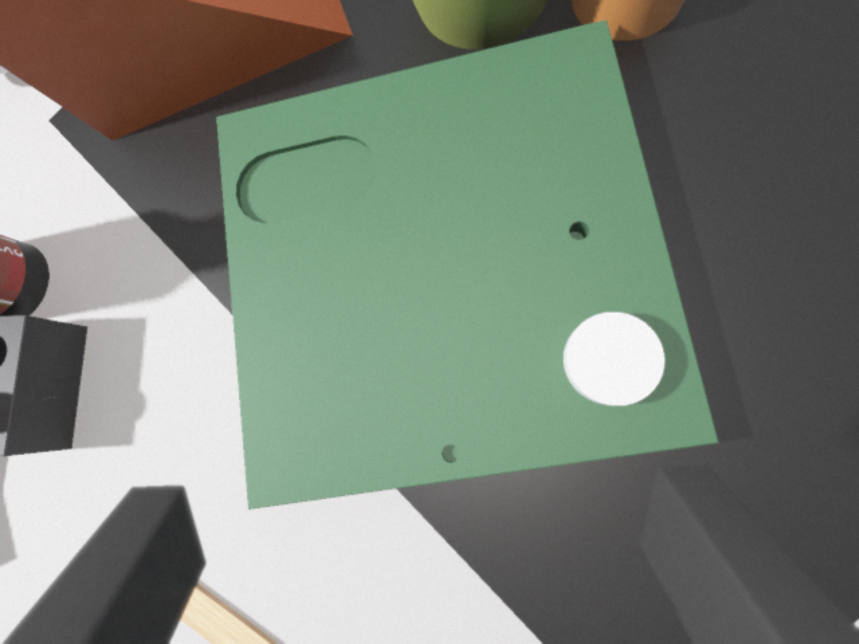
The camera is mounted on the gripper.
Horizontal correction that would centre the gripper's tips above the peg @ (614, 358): 72 mm
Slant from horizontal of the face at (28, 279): 89 deg
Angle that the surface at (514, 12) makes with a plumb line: 9 deg
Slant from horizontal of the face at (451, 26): 81 deg
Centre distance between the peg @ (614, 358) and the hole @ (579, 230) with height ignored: 63 mm
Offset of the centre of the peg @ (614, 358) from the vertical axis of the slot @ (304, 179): 179 mm
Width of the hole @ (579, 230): 9 mm
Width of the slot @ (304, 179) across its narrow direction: 41 mm
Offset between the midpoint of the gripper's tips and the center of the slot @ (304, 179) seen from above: 162 mm
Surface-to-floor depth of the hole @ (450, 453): 4 mm
